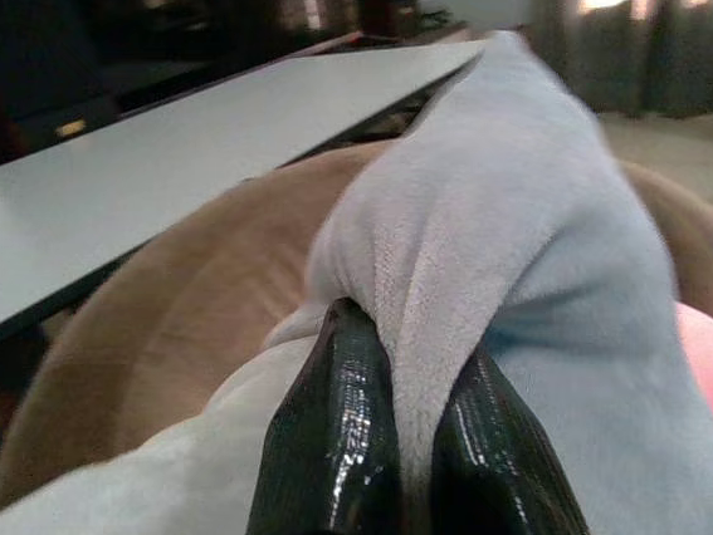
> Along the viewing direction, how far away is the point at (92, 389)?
36.9 centimeters
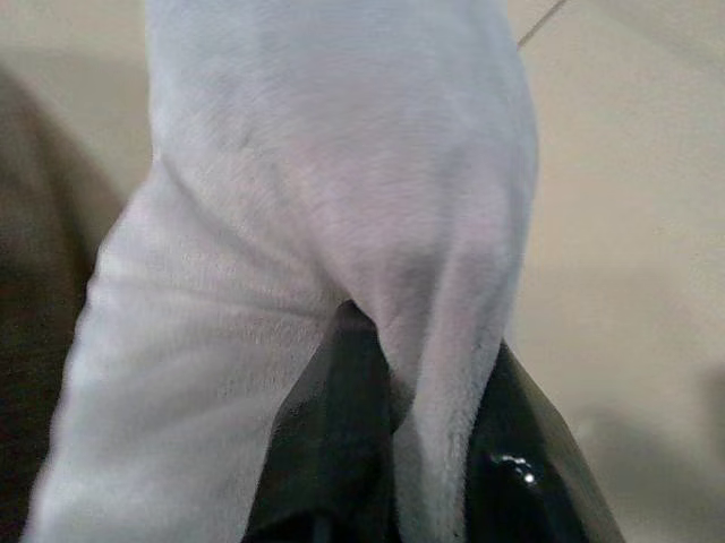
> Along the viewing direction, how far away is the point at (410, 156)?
7.5 centimeters
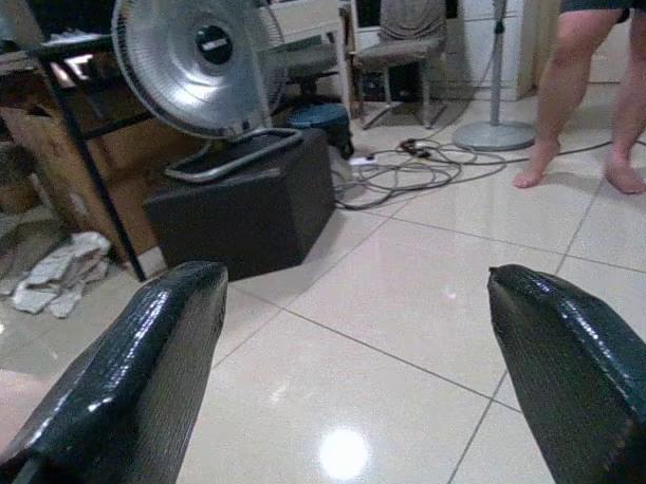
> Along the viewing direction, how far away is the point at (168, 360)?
6.7 centimeters
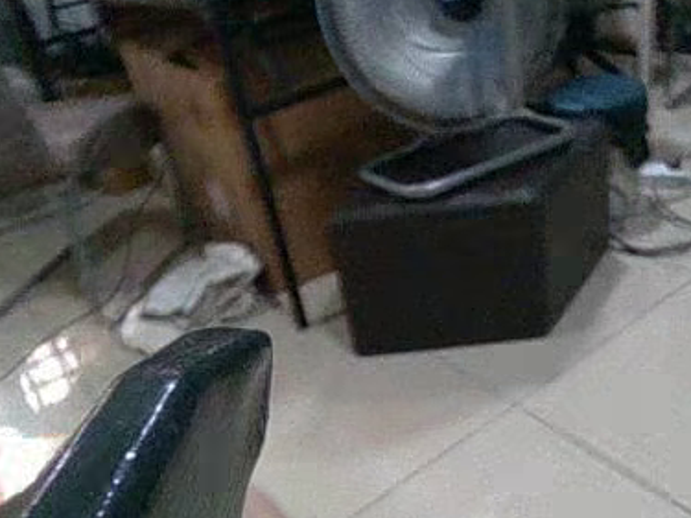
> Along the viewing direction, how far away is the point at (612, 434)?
106.5 centimeters
